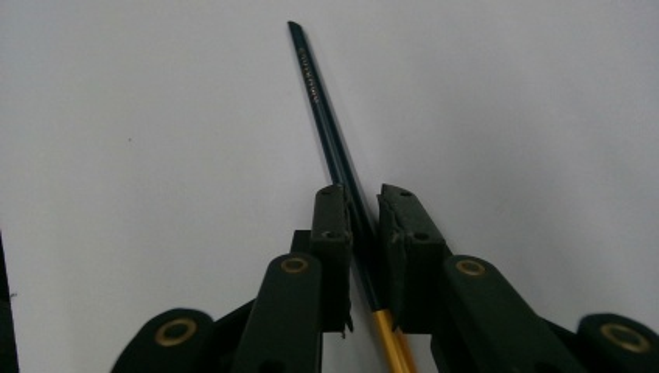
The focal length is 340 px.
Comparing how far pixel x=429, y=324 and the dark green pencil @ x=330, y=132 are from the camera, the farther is the dark green pencil @ x=330, y=132.
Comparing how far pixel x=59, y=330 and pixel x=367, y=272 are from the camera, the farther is pixel x=59, y=330.
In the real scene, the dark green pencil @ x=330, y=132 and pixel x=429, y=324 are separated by 6.9 cm, point to point.
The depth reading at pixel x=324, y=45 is 12.9 cm.
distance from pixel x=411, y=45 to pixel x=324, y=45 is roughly 3.3 cm
